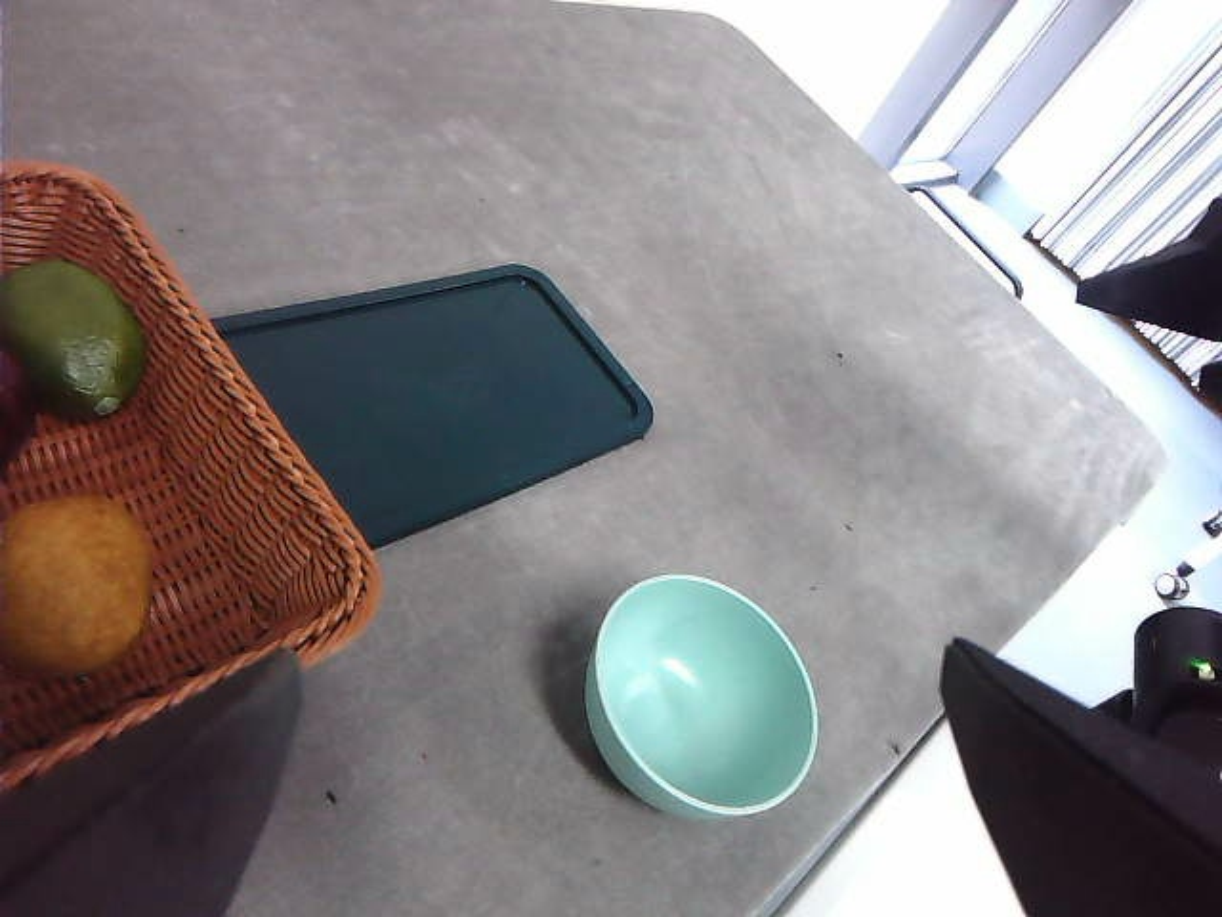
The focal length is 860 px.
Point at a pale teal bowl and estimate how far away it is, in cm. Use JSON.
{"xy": [701, 698], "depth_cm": 46.3}
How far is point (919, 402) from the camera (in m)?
0.76
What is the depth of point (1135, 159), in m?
2.98
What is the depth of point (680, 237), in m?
0.76
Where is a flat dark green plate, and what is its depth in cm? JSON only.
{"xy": [422, 392], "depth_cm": 52.1}
